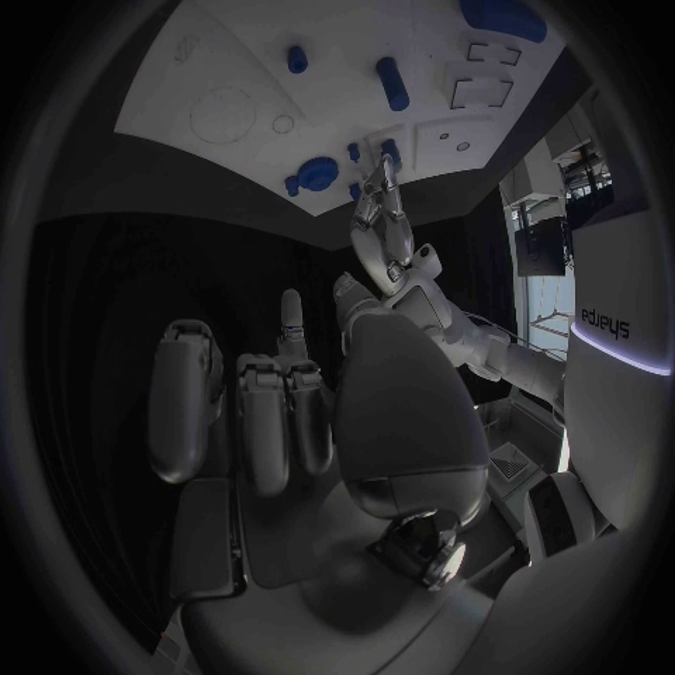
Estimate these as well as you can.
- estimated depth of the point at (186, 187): 7 in
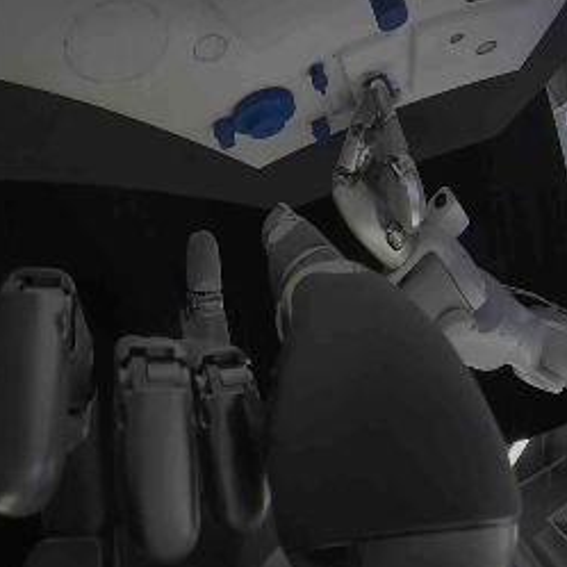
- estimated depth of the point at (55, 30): 4 in
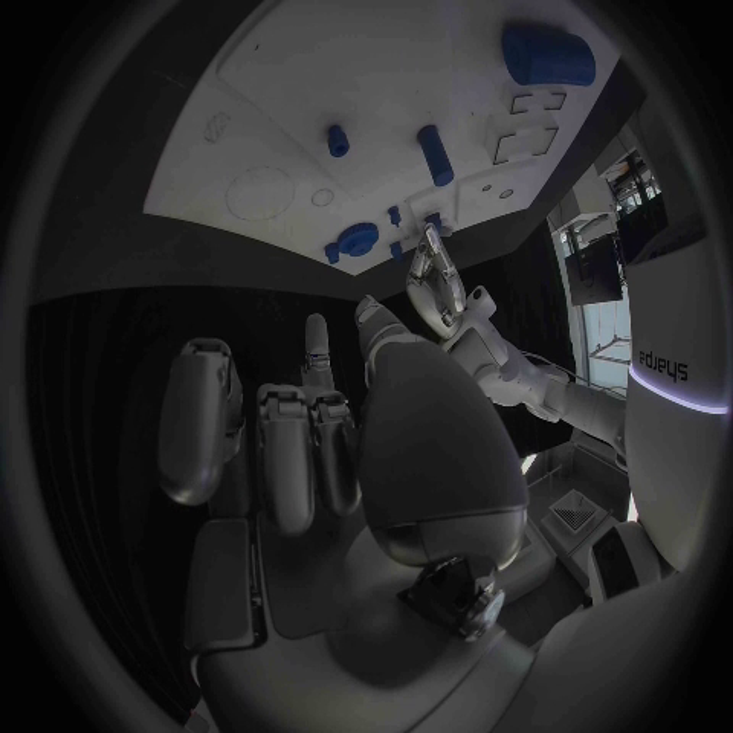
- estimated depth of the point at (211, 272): 9 in
